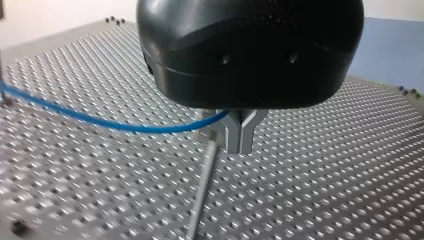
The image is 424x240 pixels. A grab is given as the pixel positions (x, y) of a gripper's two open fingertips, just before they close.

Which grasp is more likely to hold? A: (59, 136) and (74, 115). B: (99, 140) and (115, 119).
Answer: B

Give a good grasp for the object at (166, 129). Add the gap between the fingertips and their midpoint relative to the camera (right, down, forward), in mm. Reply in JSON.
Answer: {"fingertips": [[107, 141], [115, 119]], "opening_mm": 49, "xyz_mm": [-125, 0, 367]}

